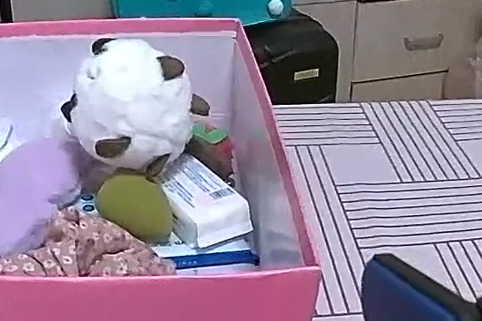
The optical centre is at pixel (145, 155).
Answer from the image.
Relative to the camera, where is the white panda plush? Axes are x right, y down, z forward; units are mm. [-7, 2, 387]
Give me the signed offset of the green soft ball from the camera along each of the axes x right, y down, z forward, in mm. [-8, 59, 405]
